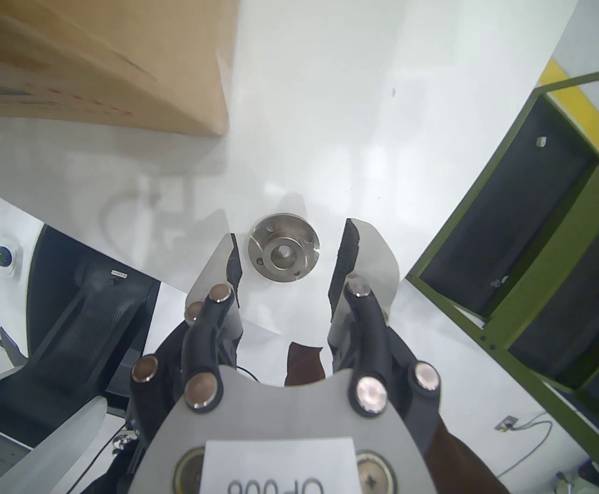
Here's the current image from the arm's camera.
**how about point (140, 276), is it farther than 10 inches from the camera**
Yep.

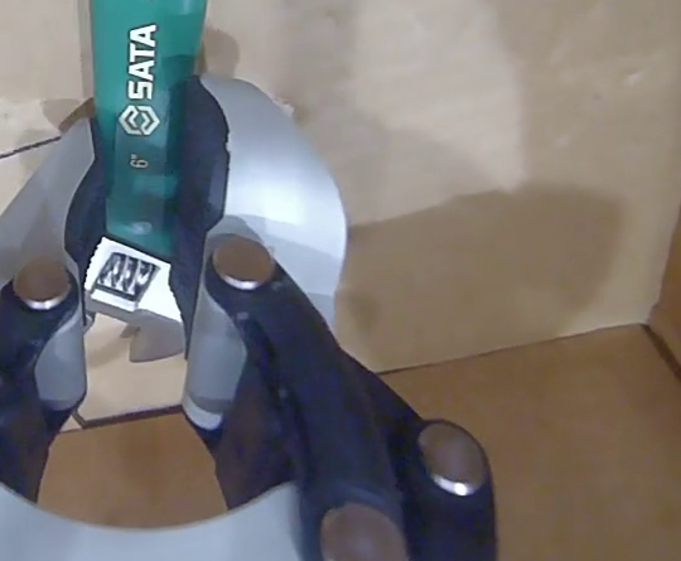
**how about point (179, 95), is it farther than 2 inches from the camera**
Yep.

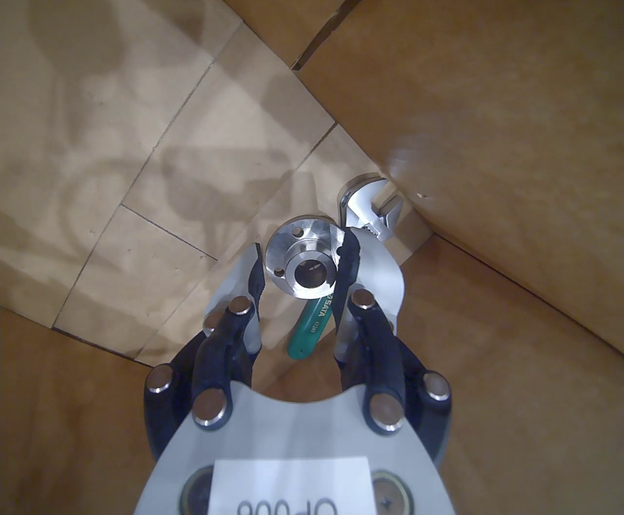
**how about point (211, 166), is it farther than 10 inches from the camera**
Nope.

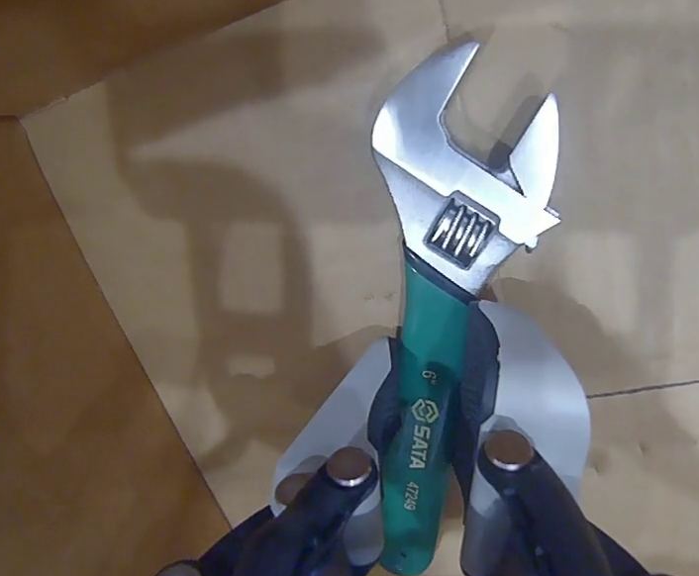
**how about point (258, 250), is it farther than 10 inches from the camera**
Nope.

